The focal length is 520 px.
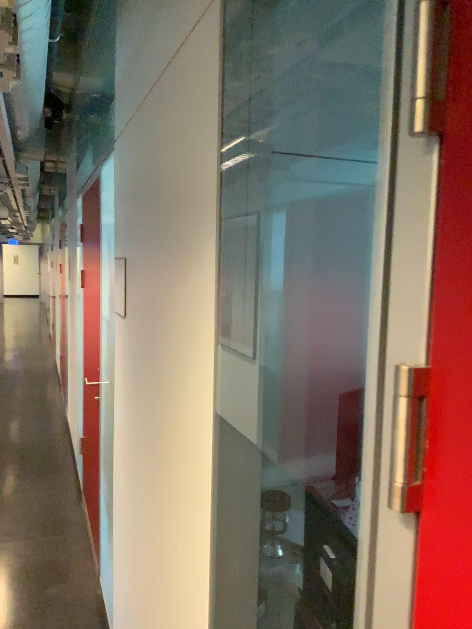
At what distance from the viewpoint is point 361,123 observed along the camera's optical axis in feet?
6.89

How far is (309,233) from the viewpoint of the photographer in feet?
3.15

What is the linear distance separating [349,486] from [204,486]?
1.33 m

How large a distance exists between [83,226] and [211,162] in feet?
7.01

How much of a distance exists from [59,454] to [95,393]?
5.48 ft

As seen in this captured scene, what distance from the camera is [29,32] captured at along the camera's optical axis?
211cm

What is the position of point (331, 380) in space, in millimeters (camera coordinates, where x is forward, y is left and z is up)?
(2279, -423, -320)

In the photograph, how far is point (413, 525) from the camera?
17.0 inches

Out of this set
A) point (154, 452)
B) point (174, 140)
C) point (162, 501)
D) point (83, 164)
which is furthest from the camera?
point (83, 164)

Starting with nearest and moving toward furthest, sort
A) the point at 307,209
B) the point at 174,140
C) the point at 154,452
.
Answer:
the point at 307,209, the point at 174,140, the point at 154,452

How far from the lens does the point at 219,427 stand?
3.01ft

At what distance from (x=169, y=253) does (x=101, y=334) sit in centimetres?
153

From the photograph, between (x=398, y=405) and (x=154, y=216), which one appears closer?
(x=398, y=405)

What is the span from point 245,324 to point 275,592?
541mm

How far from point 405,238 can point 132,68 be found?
1581 millimetres

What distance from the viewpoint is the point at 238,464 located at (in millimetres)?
940

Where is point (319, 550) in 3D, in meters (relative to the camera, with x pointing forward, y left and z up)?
(1.14, -0.18, -0.53)

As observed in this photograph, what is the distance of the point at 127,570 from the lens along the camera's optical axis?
1.98 meters

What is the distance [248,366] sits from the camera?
3.04 feet

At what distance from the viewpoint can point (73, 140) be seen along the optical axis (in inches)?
163

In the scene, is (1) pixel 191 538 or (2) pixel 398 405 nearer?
(2) pixel 398 405

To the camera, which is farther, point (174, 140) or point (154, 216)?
point (154, 216)

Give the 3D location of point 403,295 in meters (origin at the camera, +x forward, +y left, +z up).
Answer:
(0.45, -0.15, 0.01)
